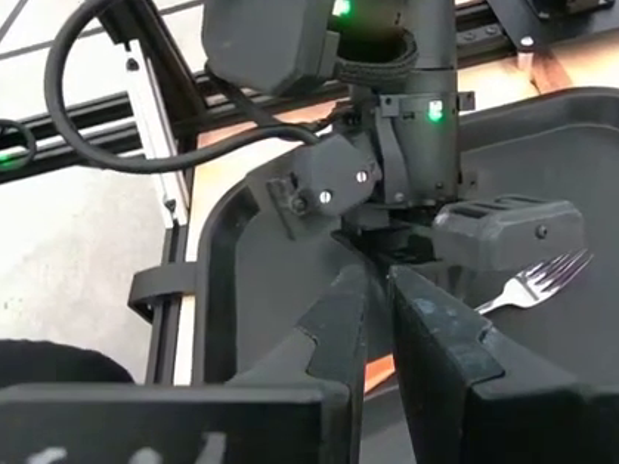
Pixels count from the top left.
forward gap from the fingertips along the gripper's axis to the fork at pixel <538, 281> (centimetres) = 16.8
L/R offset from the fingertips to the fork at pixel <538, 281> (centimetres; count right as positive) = 11.7
